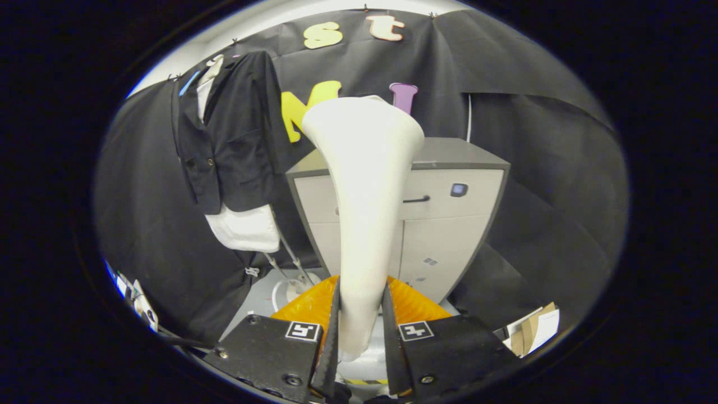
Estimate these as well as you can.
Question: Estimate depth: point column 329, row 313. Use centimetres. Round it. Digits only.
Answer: 9

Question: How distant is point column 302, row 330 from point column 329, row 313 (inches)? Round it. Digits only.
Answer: 1

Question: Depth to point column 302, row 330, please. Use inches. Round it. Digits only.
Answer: 2

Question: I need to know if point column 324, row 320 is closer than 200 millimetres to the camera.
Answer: Yes.

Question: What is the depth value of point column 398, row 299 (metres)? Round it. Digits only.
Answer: 0.10

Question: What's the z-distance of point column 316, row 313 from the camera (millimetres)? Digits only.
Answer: 84

